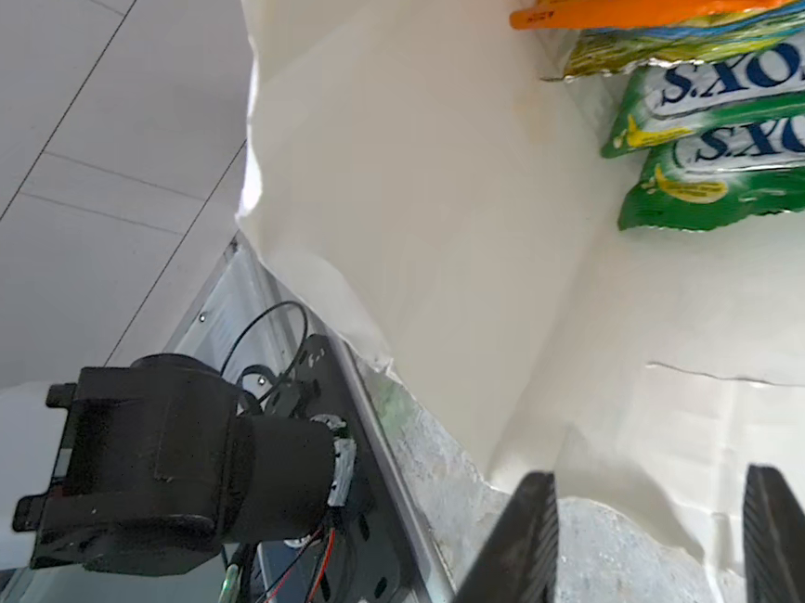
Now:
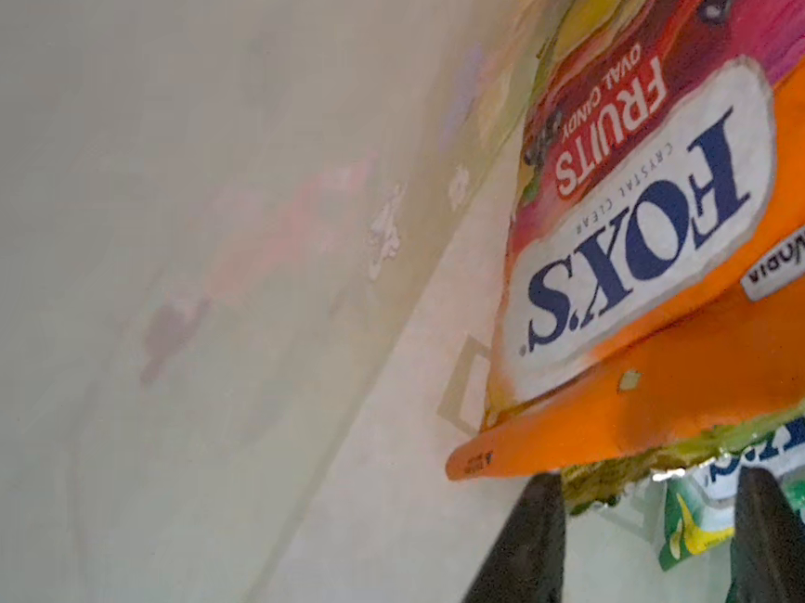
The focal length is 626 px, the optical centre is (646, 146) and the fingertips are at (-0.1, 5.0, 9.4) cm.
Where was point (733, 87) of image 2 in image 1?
out of view
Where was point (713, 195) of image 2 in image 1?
out of view
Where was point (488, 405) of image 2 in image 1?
out of view
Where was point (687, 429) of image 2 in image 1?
[705, 14]
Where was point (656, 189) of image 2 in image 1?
out of view
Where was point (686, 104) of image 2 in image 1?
out of view
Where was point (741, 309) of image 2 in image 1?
out of view
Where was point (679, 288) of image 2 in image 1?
out of view
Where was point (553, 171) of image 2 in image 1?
out of view
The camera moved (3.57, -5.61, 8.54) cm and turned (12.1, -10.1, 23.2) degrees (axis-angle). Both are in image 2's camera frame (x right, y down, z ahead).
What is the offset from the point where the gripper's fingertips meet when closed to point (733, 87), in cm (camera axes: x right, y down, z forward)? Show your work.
Match in image 1: out of view, so can't triangulate
Depth ≈ 11.9 cm
Right of the camera = (x - centre x) · depth / focal length = (733 - 646) · 11.9 / 626 = 1.7 cm
Down from the camera = (y - centre y) · depth / focal length = (87 - 146) · 11.9 / 626 = -1.1 cm
From the fingertips = (right, down, depth) - fingertips = (1.7, -1.1, 11.9) - (-0.1, 5.0, 9.4) = (1.8, -6.1, 2.5) cm
Between the fingers? no
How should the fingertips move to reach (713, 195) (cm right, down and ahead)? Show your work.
Match in image 1: out of view, so can't triangulate
Depth ≈ 11.5 cm
Right of the camera = (x - centre x) · depth / focal length = (713 - 646) · 11.5 / 626 = 1.2 cm
Down from the camera = (y - centre y) · depth / focal length = (195 - 146) · 11.5 / 626 = 0.9 cm
From the fingertips = (right, down, depth) - fingertips = (1.2, 0.9, 11.5) - (-0.1, 5.0, 9.4) = (1.3, -4.1, 2.1) cm
Between the fingers? no
